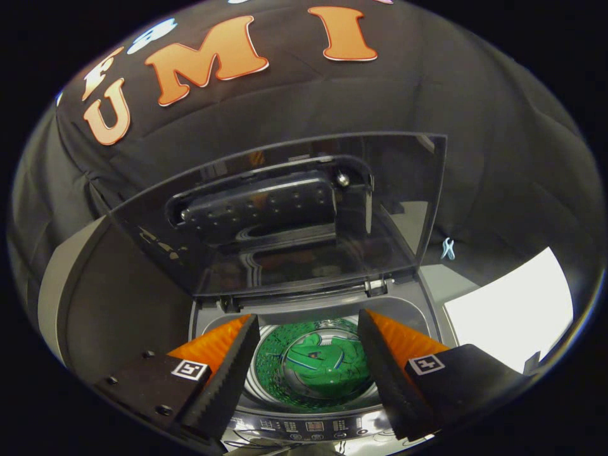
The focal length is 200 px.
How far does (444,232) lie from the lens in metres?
0.92

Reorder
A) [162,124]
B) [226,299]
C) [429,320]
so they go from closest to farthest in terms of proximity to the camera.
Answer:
[429,320]
[226,299]
[162,124]

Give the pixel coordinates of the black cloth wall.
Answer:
(466, 126)

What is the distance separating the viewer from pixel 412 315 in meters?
0.24

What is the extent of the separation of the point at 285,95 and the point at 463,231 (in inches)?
44.06

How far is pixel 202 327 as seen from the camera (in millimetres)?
275

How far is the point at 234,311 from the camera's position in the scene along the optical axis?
0.29m

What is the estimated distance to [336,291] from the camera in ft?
0.93

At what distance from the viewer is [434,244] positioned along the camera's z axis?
100.4 centimetres

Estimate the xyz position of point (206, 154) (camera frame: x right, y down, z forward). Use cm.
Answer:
(-34.7, -30.0, 62.4)

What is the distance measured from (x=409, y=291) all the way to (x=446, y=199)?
784mm

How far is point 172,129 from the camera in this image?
1.682 ft

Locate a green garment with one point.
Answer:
[322,364]

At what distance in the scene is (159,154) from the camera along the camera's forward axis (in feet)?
1.89

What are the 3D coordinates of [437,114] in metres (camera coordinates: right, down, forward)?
(0.503, -0.496, 0.520)

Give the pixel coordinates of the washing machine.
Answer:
(311, 304)

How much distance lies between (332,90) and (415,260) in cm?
60.8

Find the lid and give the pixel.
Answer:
(289, 215)

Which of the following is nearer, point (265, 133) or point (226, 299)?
point (226, 299)

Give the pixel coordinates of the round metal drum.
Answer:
(270, 373)

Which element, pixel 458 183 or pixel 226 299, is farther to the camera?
pixel 458 183

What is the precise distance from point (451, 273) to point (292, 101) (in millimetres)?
1307
